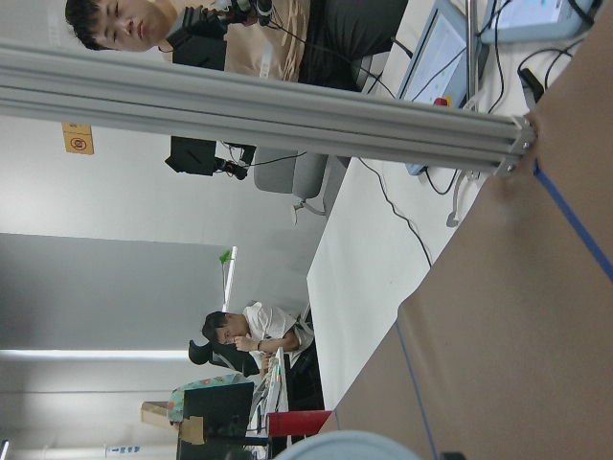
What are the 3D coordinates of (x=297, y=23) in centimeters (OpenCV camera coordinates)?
(-3.0, -65.2, 140.5)

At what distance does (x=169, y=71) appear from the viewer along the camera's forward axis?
0.400 m

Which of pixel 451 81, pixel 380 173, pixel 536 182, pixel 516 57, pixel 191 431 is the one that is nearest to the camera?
pixel 536 182

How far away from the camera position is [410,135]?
475mm

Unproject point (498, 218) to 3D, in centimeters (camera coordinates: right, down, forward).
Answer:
(24.2, -1.3, 55.7)

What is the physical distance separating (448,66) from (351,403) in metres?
0.733

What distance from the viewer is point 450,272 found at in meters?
0.653

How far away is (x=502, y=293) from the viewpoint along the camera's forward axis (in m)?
0.542

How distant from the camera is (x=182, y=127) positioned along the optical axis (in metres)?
0.435

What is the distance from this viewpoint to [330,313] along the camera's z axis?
4.978ft

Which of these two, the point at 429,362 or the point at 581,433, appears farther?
the point at 429,362

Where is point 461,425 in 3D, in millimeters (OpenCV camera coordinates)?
(211, 269, 604)

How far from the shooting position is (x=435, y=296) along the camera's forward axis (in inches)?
27.14

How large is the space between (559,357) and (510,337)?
0.239 feet

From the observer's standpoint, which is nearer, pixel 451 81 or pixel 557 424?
pixel 557 424

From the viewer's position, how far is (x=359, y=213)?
4.299ft

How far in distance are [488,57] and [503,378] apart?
529 millimetres

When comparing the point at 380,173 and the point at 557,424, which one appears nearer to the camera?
the point at 557,424

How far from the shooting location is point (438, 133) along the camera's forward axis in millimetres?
478

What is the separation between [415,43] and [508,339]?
74.3 cm

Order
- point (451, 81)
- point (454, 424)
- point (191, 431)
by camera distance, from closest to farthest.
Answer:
point (454, 424) < point (451, 81) < point (191, 431)

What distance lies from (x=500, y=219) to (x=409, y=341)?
29.7cm

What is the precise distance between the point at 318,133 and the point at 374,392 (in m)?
0.611
